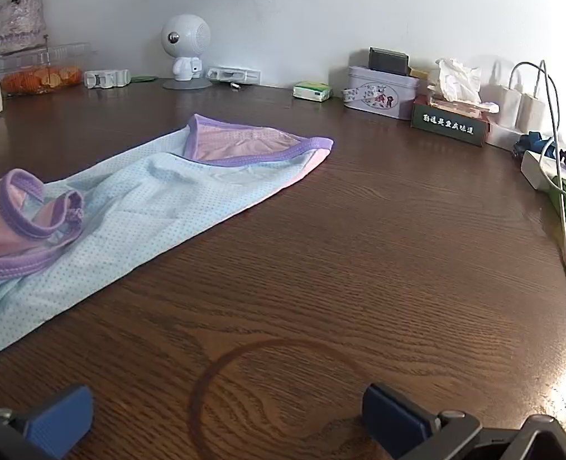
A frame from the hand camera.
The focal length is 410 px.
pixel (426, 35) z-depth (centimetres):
58.5
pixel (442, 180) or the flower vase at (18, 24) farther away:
flower vase at (18, 24)
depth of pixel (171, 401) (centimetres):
15.1
